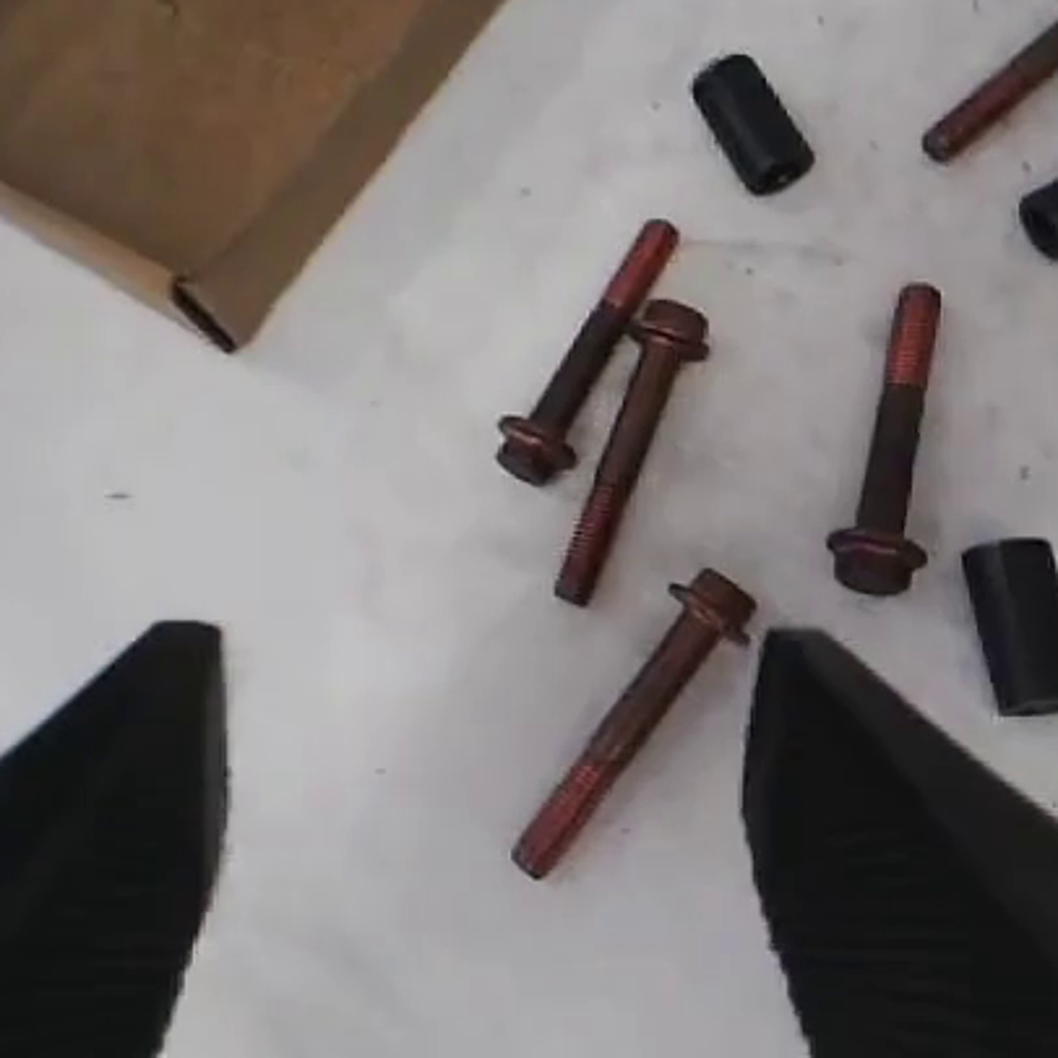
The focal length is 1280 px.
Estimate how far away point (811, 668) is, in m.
0.106
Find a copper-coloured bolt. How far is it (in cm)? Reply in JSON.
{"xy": [876, 561], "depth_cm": 26.7}
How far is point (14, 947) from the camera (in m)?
0.071
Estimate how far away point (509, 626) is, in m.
0.292
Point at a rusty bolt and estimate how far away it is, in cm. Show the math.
Position in the image: (715, 608)
Endpoints: (549, 875), (729, 578)
Size in the image = √((729 − 549)² + (875 − 578)²) = 347 px
Physical size ≈ 7.2 cm
Depth = focal length × physical size ÷ size in the image = 1280 × 7.2 ÷ 347 = 26.6 cm
